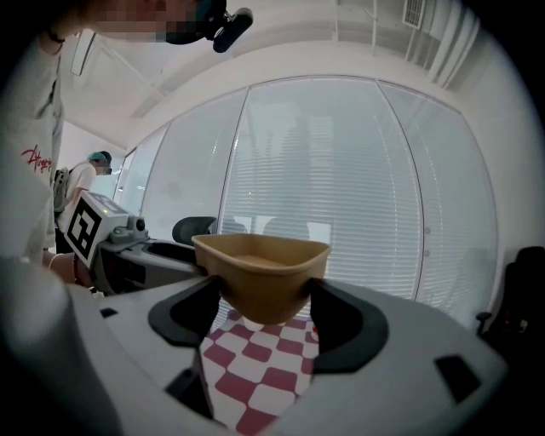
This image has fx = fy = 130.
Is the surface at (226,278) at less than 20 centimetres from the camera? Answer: yes
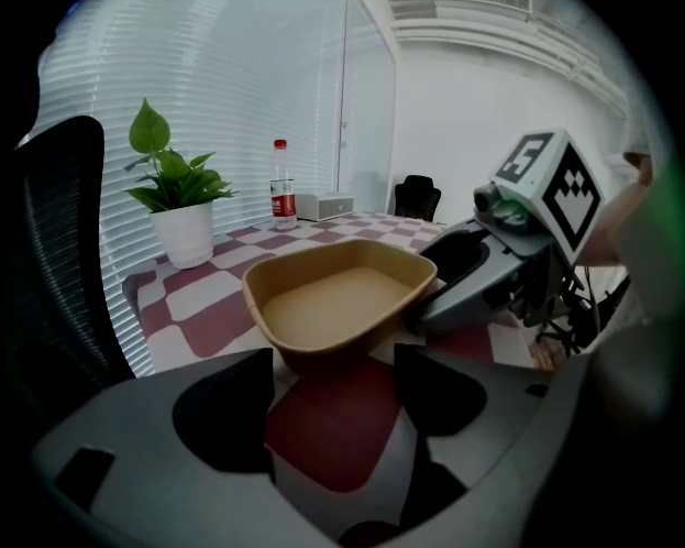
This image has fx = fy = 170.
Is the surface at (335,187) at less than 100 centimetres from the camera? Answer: yes
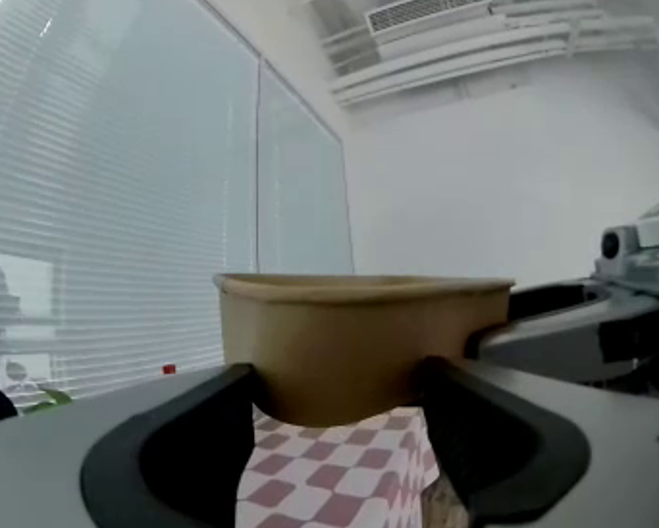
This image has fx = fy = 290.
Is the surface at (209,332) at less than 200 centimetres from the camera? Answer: yes
